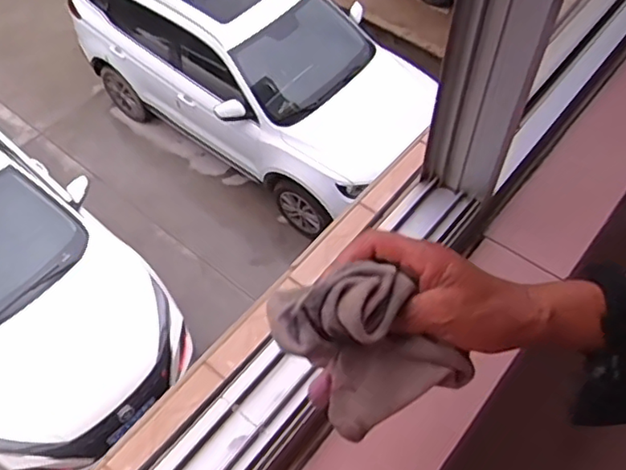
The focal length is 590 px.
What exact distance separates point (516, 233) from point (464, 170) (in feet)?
0.300

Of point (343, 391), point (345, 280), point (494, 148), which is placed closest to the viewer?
point (345, 280)

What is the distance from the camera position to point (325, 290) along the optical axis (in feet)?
1.157

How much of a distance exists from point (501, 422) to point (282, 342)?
33.1cm

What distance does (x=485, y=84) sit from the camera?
0.563 meters

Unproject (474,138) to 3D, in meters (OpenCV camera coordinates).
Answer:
(0.165, -0.099, 0.609)

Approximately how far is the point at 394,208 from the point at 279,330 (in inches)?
13.93

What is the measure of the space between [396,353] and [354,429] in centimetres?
5.5

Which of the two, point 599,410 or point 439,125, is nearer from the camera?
point 599,410

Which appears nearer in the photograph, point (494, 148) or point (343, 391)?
point (343, 391)

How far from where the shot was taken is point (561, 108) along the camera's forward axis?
1001 millimetres

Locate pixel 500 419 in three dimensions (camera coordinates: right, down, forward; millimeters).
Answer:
(184, 181, 584)

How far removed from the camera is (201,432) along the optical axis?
0.531 meters

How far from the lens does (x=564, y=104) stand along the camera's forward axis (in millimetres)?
995

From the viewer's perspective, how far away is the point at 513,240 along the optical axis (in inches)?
25.56

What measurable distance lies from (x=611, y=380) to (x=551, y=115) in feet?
2.439

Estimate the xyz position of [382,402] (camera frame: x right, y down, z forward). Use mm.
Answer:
(45, 108, 385)

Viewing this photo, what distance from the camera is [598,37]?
3.098 ft

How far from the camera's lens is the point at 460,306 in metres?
0.365

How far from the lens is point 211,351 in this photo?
604 millimetres

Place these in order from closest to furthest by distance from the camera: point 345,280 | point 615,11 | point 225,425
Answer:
point 345,280, point 225,425, point 615,11

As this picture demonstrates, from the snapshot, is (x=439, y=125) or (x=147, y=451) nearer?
(x=147, y=451)

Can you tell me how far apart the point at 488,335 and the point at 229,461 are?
26.5 centimetres
